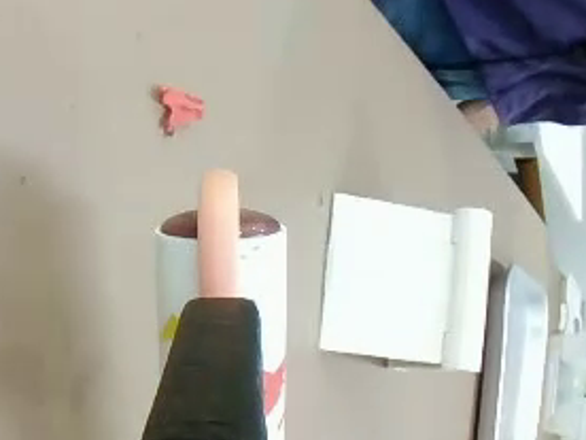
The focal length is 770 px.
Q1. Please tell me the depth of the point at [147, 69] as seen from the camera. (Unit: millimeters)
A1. 338

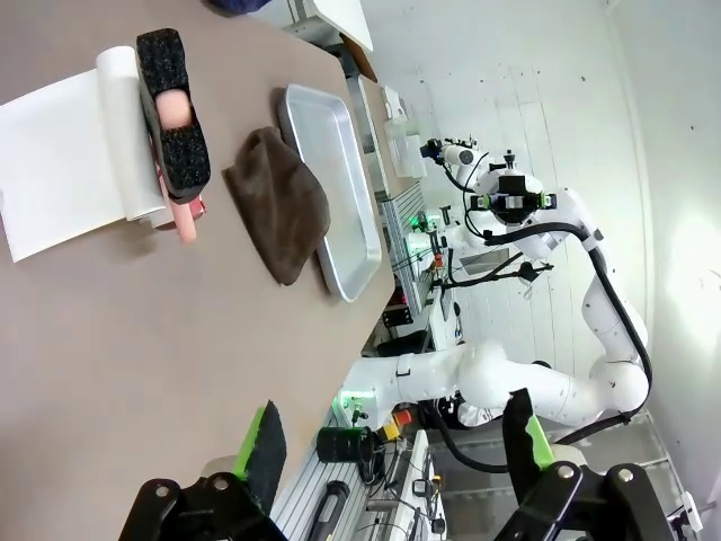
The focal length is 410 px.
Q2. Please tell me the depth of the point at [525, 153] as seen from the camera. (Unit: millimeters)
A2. 3259

